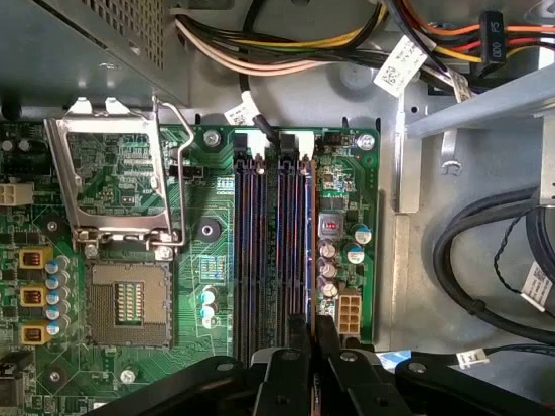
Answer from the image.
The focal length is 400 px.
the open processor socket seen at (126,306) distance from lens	0.194 m.
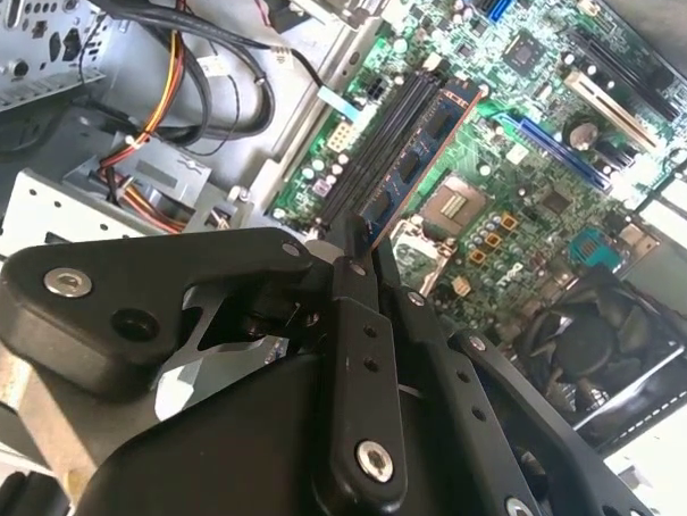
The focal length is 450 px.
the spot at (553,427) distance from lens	0.094 m.
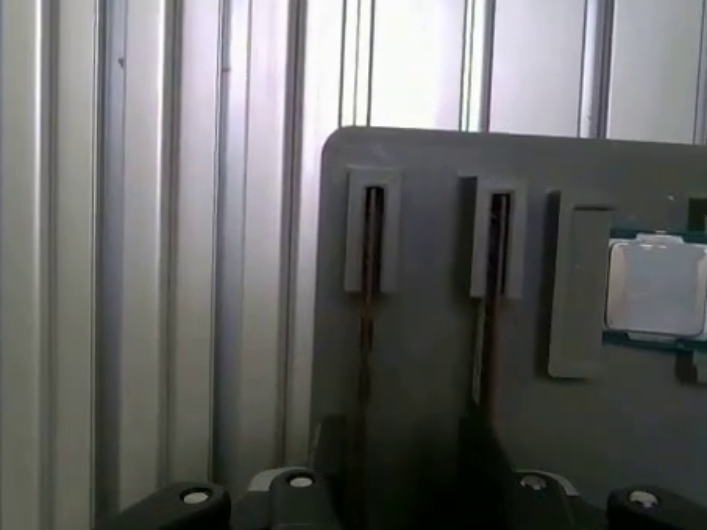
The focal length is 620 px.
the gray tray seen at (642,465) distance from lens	0.204 m.
